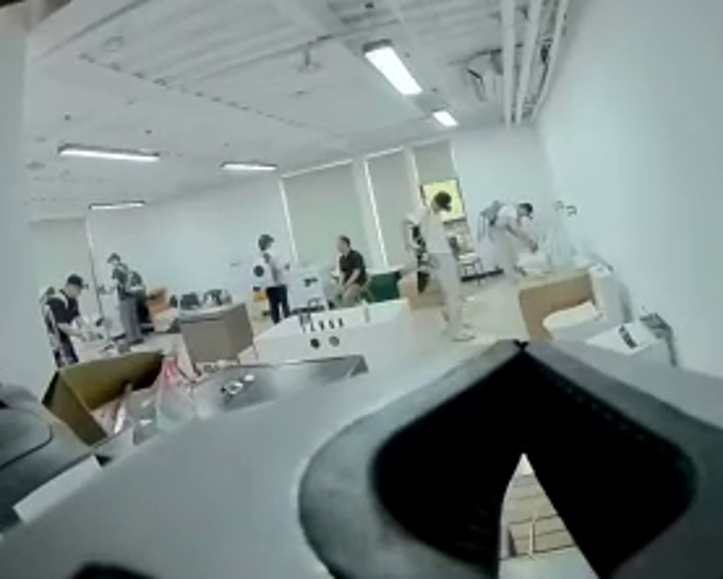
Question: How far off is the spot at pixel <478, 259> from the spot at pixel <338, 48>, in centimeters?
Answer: 315.2 centimeters

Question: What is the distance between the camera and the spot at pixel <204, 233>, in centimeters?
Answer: 595.3 centimeters

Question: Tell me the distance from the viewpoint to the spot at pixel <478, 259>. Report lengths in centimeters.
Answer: 480.0 centimeters

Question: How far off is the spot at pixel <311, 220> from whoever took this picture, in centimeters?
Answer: 549.6 centimeters

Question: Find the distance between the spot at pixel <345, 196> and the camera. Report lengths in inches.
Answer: 208.2 inches

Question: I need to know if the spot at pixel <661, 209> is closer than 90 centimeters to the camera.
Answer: no

